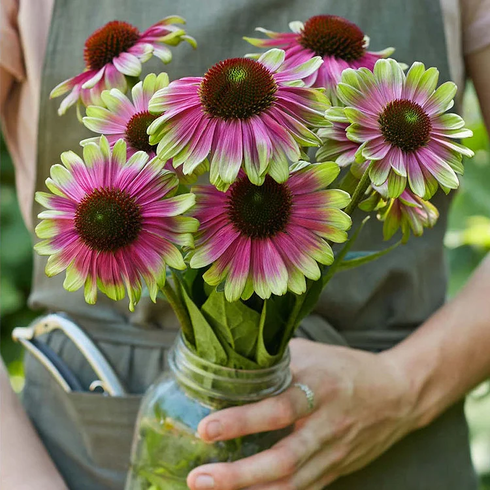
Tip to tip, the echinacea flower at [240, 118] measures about 9.6 cm.
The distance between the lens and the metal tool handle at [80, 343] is 74.0 cm.
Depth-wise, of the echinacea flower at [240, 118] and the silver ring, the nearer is the echinacea flower.
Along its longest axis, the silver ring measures 1.9 cm.
